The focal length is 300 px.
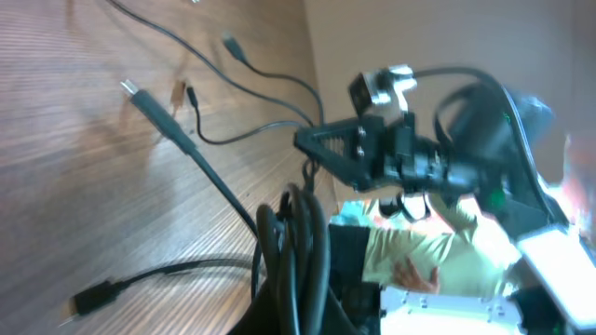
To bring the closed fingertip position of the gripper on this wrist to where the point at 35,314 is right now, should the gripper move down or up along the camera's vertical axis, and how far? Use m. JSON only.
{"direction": "down", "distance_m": 0.054}

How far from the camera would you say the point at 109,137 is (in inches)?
9.26

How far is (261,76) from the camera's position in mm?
520

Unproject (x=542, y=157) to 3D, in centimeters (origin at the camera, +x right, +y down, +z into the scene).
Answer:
(66.3, -2.9, 81.2)

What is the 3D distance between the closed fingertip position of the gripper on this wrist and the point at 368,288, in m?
0.45

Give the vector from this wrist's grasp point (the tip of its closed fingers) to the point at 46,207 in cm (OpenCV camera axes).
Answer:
(-15.9, -0.9, 9.3)

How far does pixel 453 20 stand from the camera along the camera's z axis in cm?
76.5

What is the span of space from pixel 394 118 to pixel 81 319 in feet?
1.03

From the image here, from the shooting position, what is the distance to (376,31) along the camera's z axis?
0.82 meters

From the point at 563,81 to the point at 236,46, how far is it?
2.678 feet

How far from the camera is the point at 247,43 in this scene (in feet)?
1.57

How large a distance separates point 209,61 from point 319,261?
0.35 metres

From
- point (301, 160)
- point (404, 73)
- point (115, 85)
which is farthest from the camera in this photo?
point (301, 160)

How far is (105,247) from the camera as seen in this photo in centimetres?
22.4

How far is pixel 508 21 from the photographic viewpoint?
73.7cm

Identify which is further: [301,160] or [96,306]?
[301,160]

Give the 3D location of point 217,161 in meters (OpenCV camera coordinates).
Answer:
(-0.100, -0.009, 0.373)

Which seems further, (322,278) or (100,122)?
(100,122)

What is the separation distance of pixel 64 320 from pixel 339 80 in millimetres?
831

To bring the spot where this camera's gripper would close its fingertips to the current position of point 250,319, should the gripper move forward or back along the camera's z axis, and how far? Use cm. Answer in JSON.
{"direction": "back", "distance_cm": 3.6}

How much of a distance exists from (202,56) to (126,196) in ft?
0.65

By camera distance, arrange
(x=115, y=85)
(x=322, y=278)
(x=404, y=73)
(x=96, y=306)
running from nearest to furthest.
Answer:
(x=322, y=278)
(x=96, y=306)
(x=115, y=85)
(x=404, y=73)

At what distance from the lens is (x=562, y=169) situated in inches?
31.86

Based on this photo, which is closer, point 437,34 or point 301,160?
point 301,160

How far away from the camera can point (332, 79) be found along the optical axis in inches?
35.28

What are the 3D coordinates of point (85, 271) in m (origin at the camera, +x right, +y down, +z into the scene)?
(-0.148, 0.072, 0.208)

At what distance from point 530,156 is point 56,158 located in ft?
1.29
